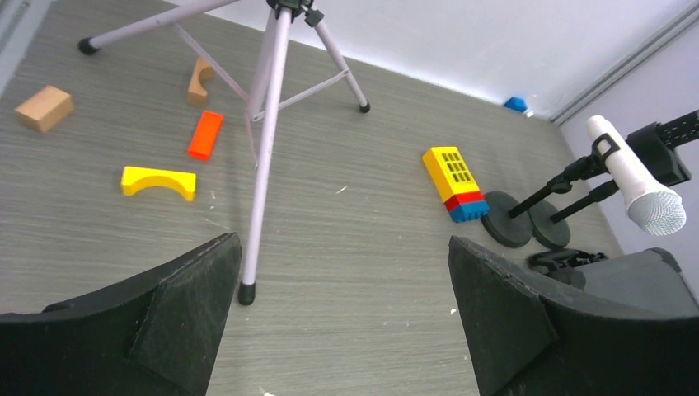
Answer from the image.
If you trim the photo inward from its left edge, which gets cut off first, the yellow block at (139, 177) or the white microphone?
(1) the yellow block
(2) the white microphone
1
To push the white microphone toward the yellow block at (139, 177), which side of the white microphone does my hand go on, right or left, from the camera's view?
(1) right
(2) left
1
